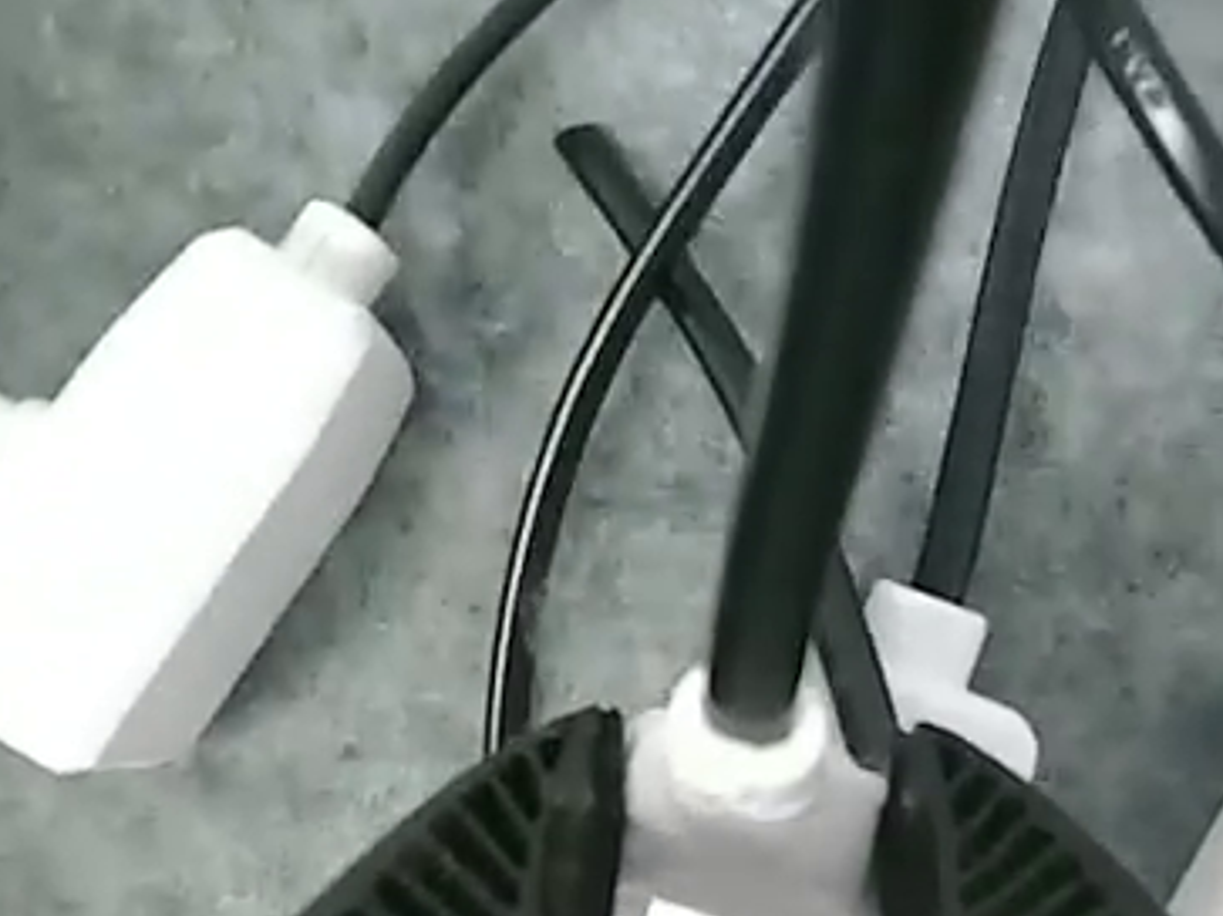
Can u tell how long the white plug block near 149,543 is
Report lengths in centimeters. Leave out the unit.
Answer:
5.8
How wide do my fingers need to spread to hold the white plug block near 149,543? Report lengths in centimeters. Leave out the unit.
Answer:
2.9
